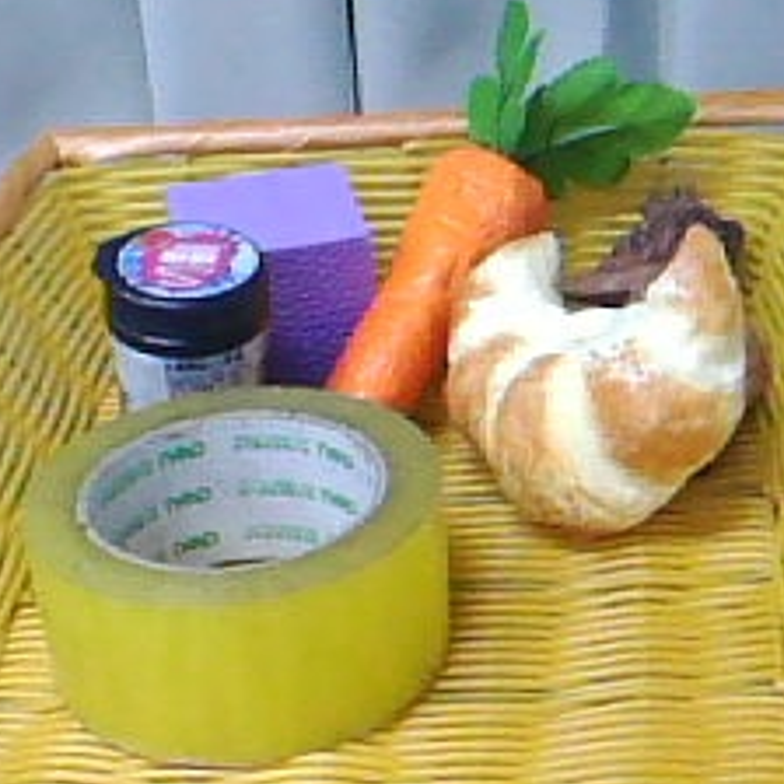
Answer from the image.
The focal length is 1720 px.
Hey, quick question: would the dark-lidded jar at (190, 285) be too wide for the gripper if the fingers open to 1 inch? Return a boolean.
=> true
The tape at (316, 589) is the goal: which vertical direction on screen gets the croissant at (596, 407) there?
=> down
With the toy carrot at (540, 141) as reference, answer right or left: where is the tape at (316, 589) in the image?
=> left
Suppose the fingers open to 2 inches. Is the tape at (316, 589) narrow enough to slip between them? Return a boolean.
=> false
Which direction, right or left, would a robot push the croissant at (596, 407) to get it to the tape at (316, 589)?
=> left
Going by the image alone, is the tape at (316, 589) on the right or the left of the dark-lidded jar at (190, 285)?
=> right
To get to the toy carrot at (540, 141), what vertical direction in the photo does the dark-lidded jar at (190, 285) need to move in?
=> up
